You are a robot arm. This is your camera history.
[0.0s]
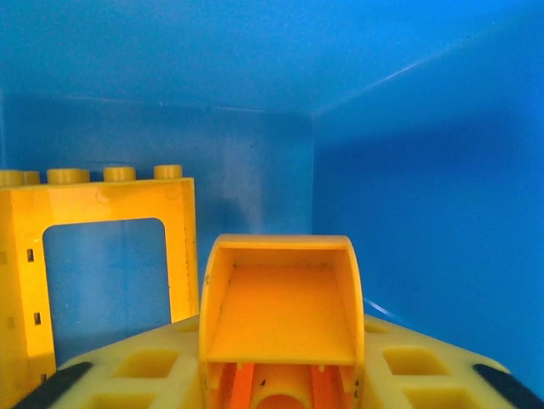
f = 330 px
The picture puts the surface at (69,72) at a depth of 10.4 cm.
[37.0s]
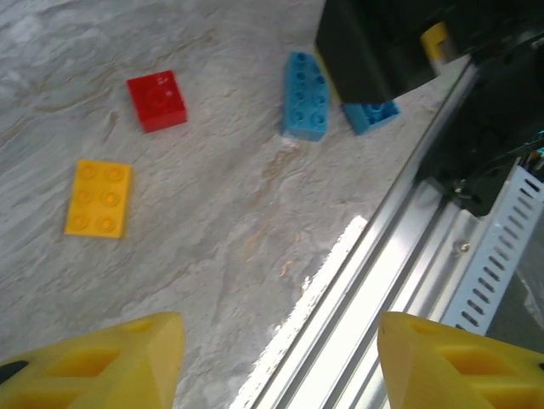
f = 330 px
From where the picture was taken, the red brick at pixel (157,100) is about 22.4 cm away.
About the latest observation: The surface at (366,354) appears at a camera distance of 24.5 cm.
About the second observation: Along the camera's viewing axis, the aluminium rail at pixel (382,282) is 25.8 cm out.
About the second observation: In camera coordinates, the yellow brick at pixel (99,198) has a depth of 20.7 cm.
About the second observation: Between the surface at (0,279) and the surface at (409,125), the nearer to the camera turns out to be the surface at (0,279).
